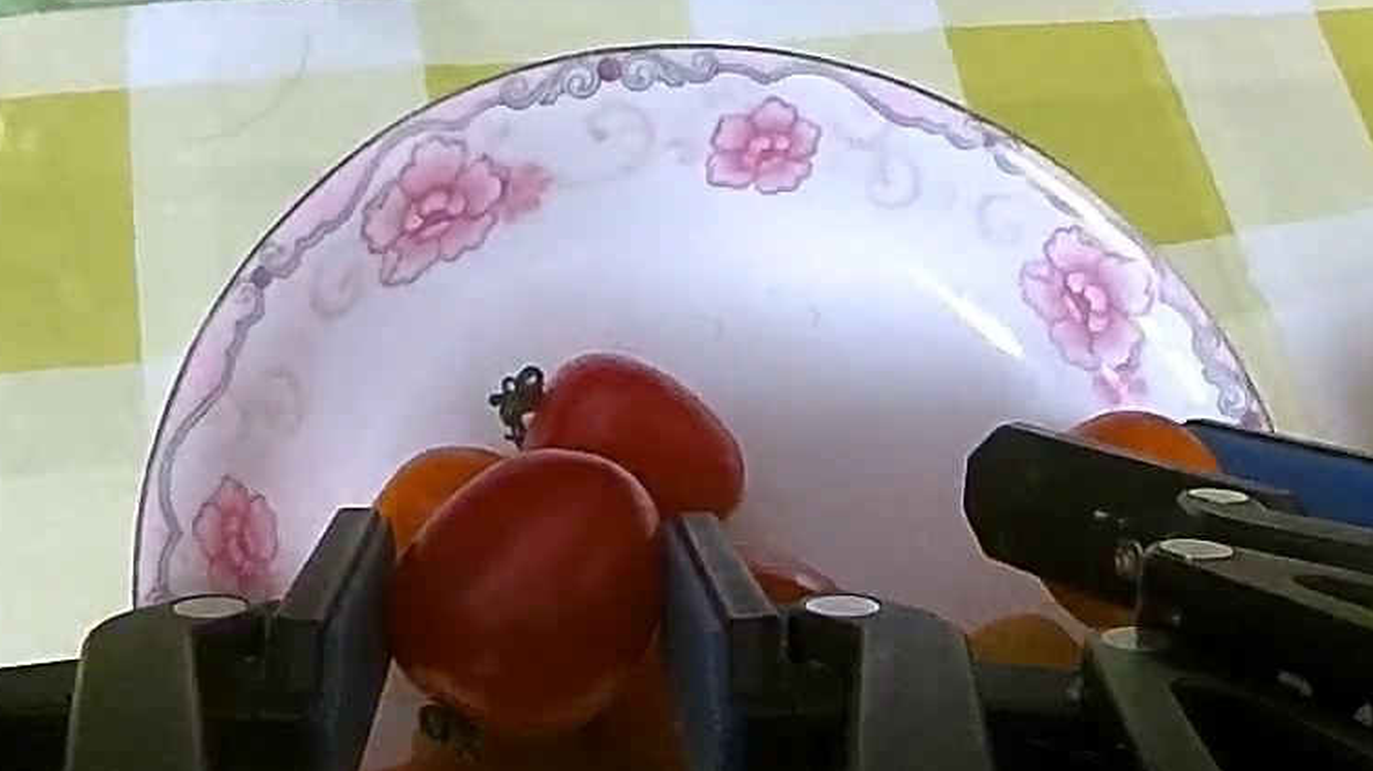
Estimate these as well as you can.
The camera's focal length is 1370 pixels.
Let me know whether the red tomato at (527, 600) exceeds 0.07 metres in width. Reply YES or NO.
NO
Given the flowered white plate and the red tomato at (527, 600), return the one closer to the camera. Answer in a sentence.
Of the flowered white plate and the red tomato at (527, 600), the one in front from the camera's view is the red tomato.
